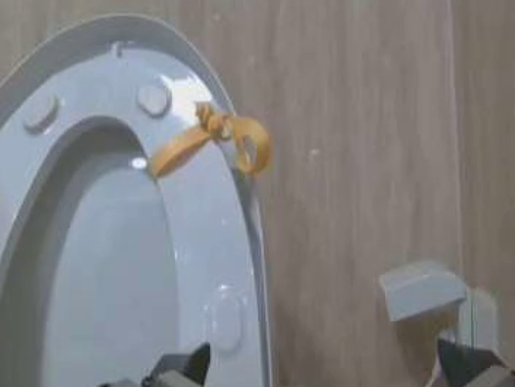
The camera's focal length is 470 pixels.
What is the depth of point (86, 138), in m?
0.539
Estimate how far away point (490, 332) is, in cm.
62.4
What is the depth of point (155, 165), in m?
0.493
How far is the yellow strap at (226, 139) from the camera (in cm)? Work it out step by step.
True size ~ 10.5 cm
Endpoints: (170, 141), (269, 138)
Apparent size = sqrt((269 - 170)**2 + (141 - 138)**2) = 99 px
Distance = focal length * true size / apparent size = 470 * 10.5 / 99 = 49.8 cm
